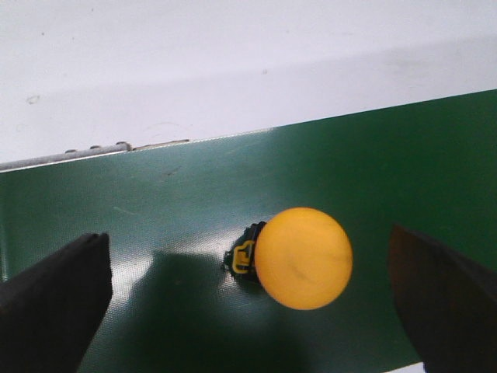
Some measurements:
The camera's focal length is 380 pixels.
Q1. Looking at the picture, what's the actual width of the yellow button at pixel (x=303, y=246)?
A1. 3.7 centimeters

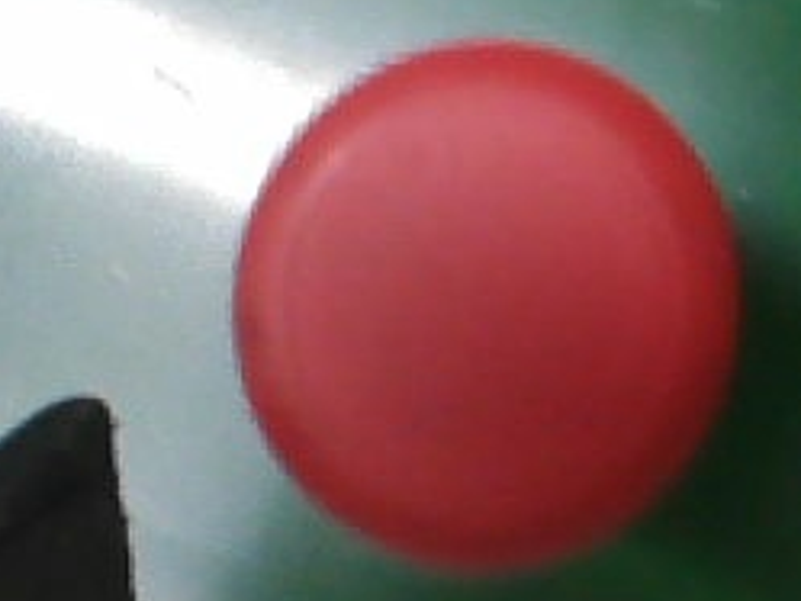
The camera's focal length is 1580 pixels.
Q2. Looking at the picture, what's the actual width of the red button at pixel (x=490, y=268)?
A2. 4.0 centimeters

